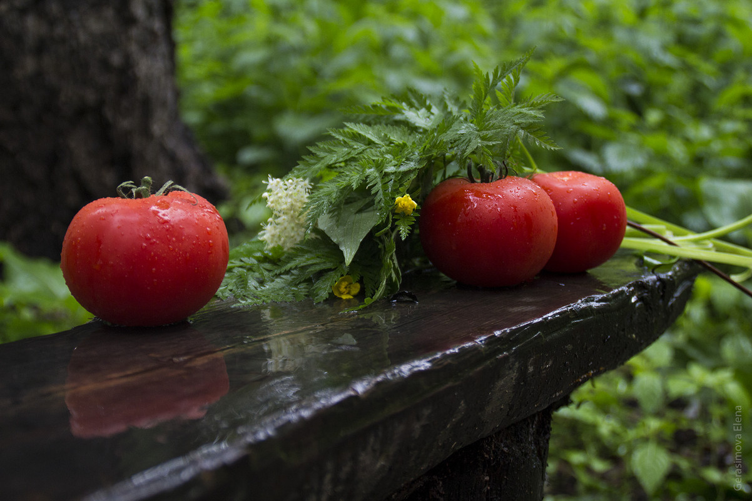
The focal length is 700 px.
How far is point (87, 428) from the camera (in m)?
0.24
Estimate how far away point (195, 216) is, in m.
0.33
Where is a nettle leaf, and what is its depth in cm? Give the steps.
Location: (350, 226)
Opposite edges: (335, 242), (368, 200)
Apparent span = √((368 − 335)² + (242 − 200)²) = 53 px
True span ≈ 2.8 cm
Distance = focal length × true span ÷ apparent span = 700 × 2.8 ÷ 53 = 37.0 cm
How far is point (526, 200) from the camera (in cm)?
36.5
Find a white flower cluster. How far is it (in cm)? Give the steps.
Location: (285, 211)
Opposite edges: (279, 244), (291, 178)
Apparent span = √((291 − 279)² + (244 − 178)²) = 67 px
True span ≈ 3.7 cm
Distance = focal length × true span ÷ apparent span = 700 × 3.7 ÷ 67 = 38.7 cm
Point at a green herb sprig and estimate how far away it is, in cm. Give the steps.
Location: (384, 177)
Opposite edges: (237, 298), (528, 57)
Apparent span = √((528 − 237)² + (298 − 57)²) = 378 px
True span ≈ 20.2 cm
Distance = focal length × true span ÷ apparent span = 700 × 20.2 ÷ 378 = 37.4 cm
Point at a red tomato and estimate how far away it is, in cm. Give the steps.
Location: (146, 257)
Opposite edges: (62, 268), (229, 247)
Apparent span = √((229 − 62)² + (268 − 247)²) = 168 px
True span ≈ 7.6 cm
Distance = focal length × true span ÷ apparent span = 700 × 7.6 ÷ 168 = 31.7 cm
